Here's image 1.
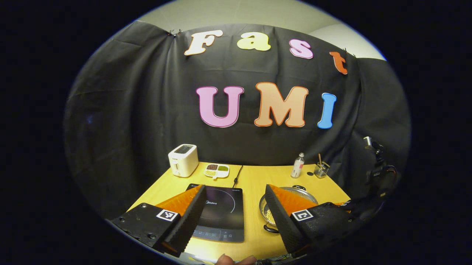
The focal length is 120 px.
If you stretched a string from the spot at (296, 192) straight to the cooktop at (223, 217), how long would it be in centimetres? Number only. 33.6
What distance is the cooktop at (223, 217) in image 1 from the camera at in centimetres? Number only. 31.4
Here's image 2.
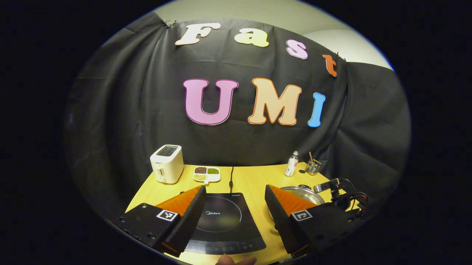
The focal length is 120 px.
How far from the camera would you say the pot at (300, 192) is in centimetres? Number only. 40.2
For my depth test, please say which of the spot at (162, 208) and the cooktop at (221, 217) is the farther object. cooktop at (221, 217)
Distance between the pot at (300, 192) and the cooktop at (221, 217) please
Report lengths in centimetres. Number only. 34.5
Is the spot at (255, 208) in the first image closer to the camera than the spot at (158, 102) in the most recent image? yes
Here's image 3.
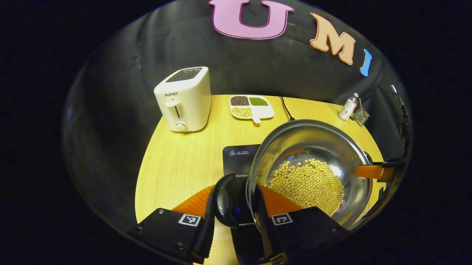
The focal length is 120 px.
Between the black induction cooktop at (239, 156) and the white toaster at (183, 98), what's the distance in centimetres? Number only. 19.0
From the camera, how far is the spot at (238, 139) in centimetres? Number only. 32.0
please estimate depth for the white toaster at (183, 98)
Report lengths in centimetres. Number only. 23.7
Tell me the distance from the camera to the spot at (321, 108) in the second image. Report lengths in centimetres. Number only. 68.7
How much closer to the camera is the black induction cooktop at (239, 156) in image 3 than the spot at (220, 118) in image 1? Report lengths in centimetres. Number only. 49.0
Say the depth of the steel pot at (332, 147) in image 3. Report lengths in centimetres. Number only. 19.6
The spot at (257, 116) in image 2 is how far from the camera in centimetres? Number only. 65.4
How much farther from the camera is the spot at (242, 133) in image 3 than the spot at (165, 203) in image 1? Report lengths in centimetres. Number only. 25.5
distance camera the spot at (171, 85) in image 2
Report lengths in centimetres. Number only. 54.7
